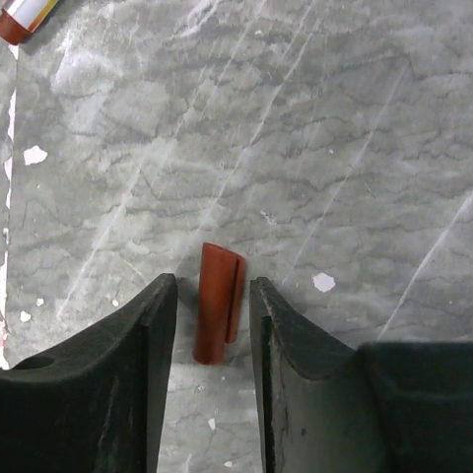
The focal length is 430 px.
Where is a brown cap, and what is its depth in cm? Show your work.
Position in the image: (223, 263)
Edges: (214, 364), (224, 249)
Apparent size = sqrt((224 - 214)^2 + (364 - 249)^2) = 115 px
Physical size ≈ 4.2 cm
Depth = focal length * physical size / apparent size = 430 * 4.2 / 115 = 15.7 cm
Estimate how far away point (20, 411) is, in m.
0.048
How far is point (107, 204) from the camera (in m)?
0.153
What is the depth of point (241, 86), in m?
0.144
